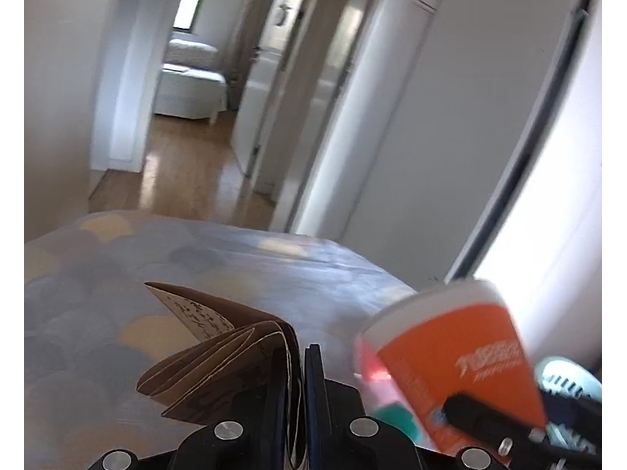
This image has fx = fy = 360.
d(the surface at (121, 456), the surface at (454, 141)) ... 93.8 cm
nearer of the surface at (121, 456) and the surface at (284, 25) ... The surface at (121, 456)
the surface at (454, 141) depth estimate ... 85.1 cm
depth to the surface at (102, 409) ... 17.9 cm
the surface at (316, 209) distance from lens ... 125.5 cm
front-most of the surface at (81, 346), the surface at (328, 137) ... The surface at (81, 346)
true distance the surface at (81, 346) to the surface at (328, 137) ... 101.8 cm
